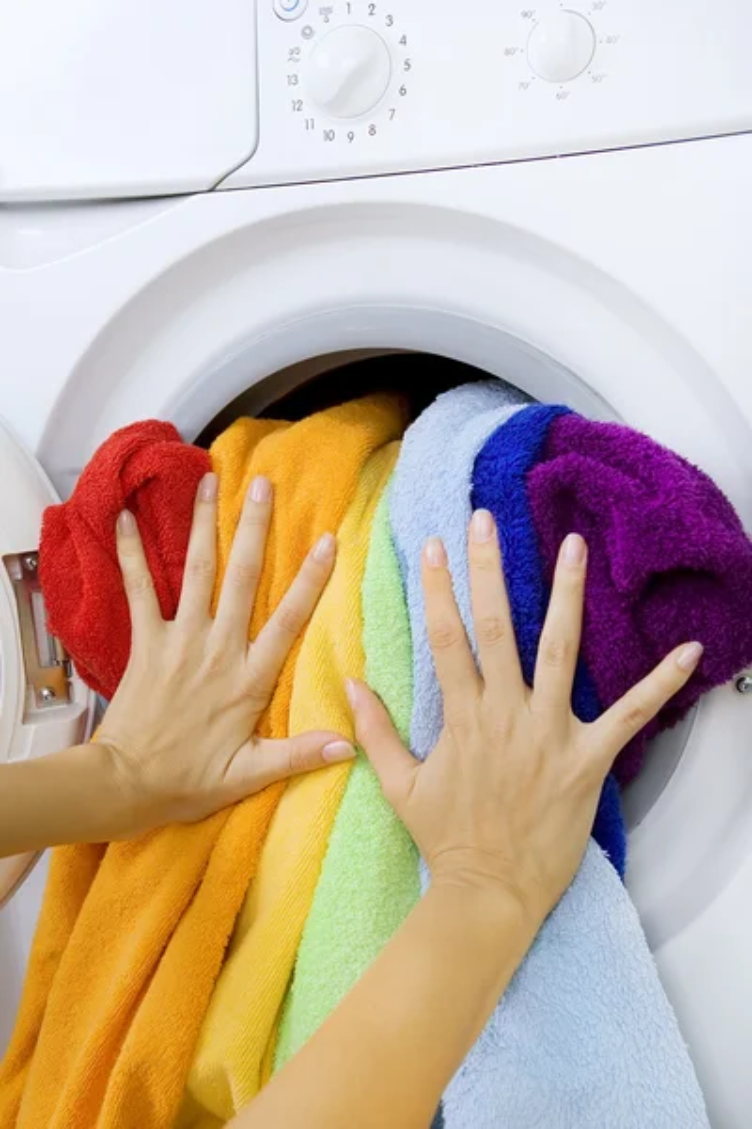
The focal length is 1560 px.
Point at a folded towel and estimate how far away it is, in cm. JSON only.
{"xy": [595, 930], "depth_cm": 71.1}
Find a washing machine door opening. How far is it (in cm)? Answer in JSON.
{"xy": [418, 394], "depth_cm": 94.8}
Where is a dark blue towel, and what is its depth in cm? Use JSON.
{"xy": [529, 578], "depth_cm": 72.7}
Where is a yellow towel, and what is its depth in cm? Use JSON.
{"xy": [290, 838], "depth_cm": 75.0}
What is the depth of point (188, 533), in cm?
80.2
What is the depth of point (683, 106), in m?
0.706
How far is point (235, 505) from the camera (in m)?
0.793
